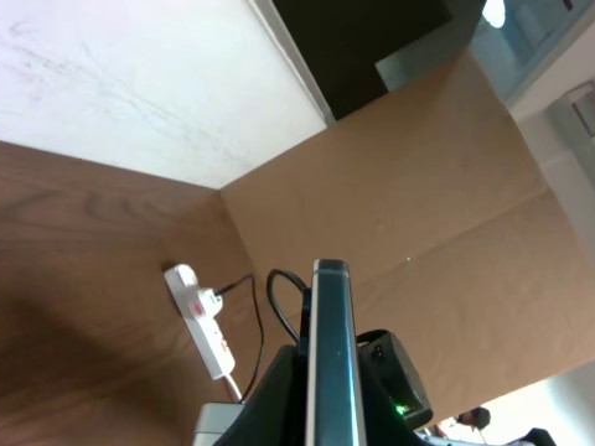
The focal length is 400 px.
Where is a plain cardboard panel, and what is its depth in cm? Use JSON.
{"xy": [419, 200], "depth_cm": 102.8}
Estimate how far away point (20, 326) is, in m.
0.41
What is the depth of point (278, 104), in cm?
79.9
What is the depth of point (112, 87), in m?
0.51
